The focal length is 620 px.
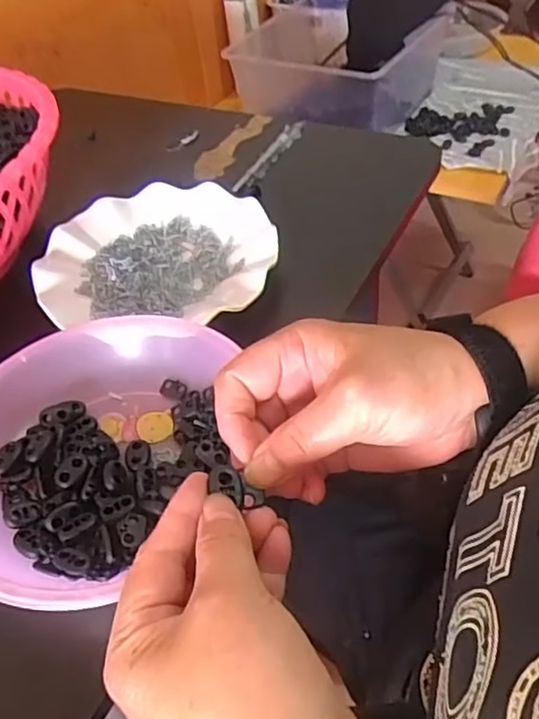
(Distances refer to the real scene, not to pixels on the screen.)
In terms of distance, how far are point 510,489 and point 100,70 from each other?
3.016 ft

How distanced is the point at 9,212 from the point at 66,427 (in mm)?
169

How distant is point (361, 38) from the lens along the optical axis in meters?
1.114

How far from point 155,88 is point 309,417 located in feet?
3.194

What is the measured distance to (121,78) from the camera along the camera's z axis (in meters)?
0.977

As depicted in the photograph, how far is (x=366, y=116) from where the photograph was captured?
3.302 feet

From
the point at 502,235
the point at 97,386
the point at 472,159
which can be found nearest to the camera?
the point at 97,386

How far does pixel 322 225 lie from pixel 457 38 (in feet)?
2.650

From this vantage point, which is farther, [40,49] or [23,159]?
[40,49]

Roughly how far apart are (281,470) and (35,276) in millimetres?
299

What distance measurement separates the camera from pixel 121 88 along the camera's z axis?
987mm

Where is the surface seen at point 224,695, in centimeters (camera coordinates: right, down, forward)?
(-1.3, 10.1, 18.2)

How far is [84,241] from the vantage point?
1.672ft

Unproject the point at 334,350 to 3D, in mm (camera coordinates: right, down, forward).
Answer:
(29, -4, 275)

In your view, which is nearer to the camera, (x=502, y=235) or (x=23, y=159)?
(x=23, y=159)

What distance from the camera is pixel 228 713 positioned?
0.180 meters

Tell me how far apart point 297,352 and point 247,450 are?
0.162 ft

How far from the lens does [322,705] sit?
187 mm

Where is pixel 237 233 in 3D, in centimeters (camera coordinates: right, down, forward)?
(-2.5, -10.0, 50.2)

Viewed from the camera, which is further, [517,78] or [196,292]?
[517,78]

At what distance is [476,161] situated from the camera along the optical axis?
96.4 cm

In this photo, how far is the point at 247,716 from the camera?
0.179m

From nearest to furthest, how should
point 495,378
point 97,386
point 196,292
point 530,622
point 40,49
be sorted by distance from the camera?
point 530,622 → point 495,378 → point 97,386 → point 196,292 → point 40,49
